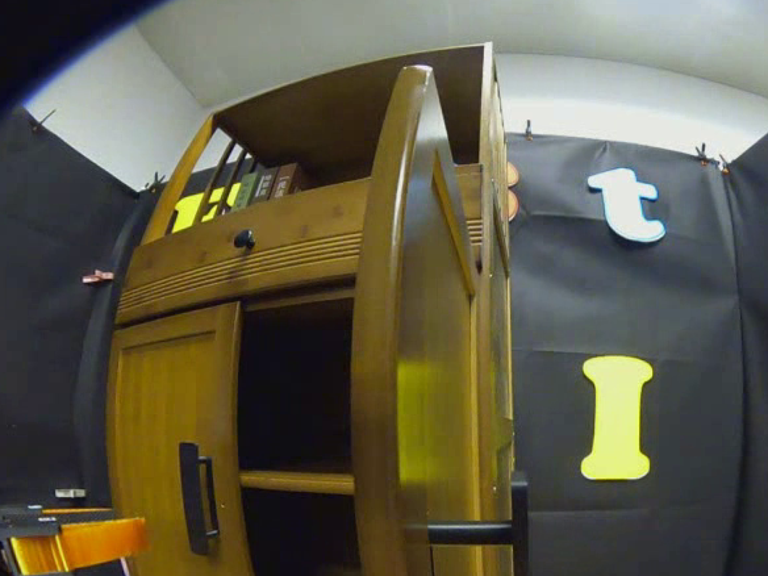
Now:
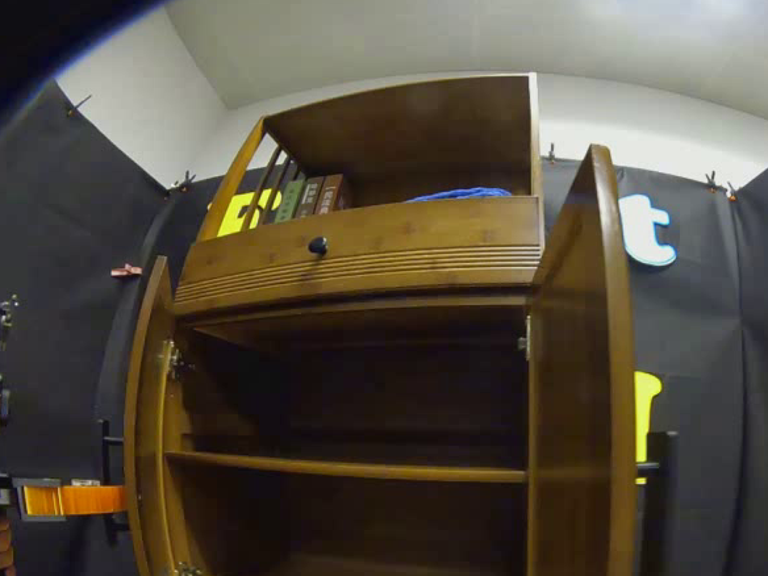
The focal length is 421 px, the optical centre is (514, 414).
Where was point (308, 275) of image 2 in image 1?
[236, 272]
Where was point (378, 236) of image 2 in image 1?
[305, 223]
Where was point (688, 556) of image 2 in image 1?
[687, 554]
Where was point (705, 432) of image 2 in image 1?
[702, 420]
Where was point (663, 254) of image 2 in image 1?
[651, 229]
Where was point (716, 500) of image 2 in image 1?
[714, 494]
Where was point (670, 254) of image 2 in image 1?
[658, 229]
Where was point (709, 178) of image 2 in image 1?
[699, 150]
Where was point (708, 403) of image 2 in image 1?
[704, 388]
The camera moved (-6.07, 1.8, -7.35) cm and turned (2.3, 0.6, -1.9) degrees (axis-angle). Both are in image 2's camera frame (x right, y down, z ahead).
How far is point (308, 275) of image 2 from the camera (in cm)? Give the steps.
In image 1: (236, 272)
Lens distortion: too large to triangulate
Estimated depth ~ 47.2 cm
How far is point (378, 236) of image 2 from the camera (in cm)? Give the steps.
In image 1: (305, 223)
Lens distortion: too large to triangulate
Estimated depth ~ 47.5 cm
